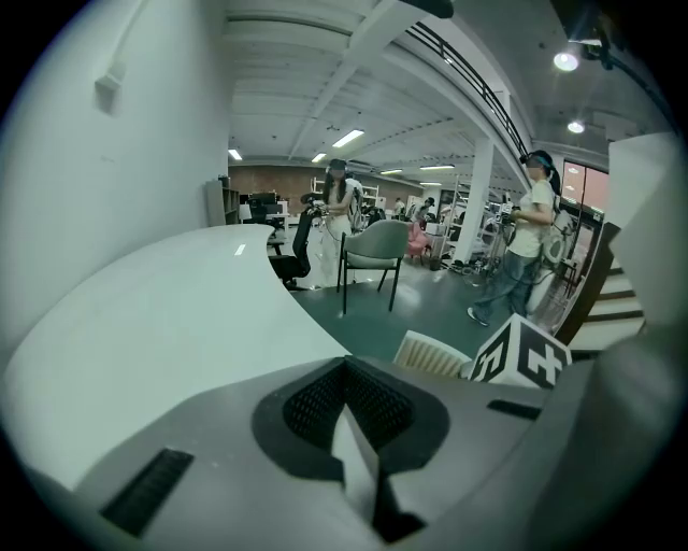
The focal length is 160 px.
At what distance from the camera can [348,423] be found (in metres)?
0.107

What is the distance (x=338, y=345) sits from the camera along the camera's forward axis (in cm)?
14.2

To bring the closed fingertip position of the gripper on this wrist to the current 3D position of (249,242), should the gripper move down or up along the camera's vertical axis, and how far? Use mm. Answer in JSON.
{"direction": "up", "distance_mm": 147}

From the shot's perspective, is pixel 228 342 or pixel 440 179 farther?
pixel 440 179

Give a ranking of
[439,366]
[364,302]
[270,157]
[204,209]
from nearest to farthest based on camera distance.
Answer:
[439,366]
[204,209]
[364,302]
[270,157]

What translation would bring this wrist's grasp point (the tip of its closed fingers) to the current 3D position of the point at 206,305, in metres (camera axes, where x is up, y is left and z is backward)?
(0.018, 0.176, -0.055)

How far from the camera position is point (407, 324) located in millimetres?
1301

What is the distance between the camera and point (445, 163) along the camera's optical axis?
150.38 inches

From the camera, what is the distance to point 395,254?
112.0 centimetres

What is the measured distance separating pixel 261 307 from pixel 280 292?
0.123ft

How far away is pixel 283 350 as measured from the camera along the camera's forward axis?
0.130 m

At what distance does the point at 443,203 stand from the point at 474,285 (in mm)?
4005

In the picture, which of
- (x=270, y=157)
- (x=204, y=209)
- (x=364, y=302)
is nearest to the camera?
(x=204, y=209)

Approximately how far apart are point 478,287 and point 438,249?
5.413 ft

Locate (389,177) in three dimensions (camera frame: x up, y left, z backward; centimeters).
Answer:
(339.8, -158.9, -493.7)

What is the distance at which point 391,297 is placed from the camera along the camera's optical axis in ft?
4.651

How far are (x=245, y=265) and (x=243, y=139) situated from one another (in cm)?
509.5

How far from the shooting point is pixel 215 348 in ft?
0.383

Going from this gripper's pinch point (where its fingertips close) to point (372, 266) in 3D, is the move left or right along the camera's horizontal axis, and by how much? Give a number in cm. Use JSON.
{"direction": "right", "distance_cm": 21.5}

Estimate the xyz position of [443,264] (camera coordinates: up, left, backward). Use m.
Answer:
(0.267, -2.182, -3.208)

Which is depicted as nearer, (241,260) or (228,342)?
(228,342)

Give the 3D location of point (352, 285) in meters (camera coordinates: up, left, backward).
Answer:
(-0.105, -0.101, -1.826)

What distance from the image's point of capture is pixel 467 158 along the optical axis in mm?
3264

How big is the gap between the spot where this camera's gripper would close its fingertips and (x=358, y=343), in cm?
105.9

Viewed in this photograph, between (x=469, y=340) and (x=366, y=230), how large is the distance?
49.76 inches

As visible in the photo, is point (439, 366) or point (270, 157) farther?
point (270, 157)

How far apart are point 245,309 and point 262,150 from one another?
6.048 m
